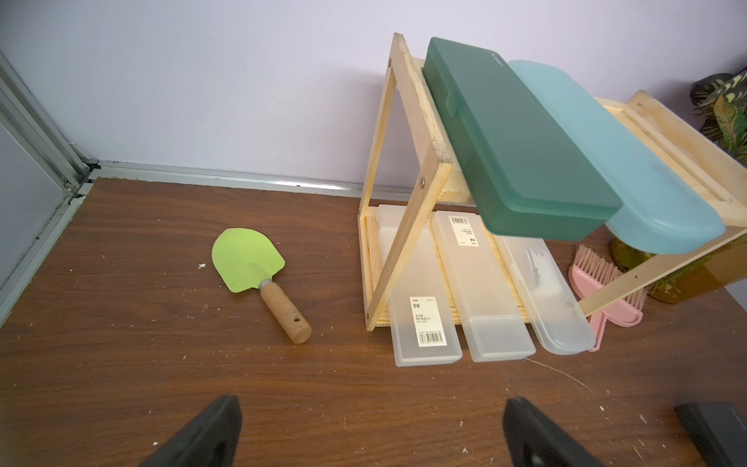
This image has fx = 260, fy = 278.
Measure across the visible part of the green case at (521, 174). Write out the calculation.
Real span ≈ 17.6 cm
Opposite edges: (425, 59), (576, 240)
Apparent span = √((576 − 425)² + (240 − 59)²) = 236 px
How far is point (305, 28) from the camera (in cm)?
30.6
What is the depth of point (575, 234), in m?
0.149
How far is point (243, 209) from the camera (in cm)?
39.4
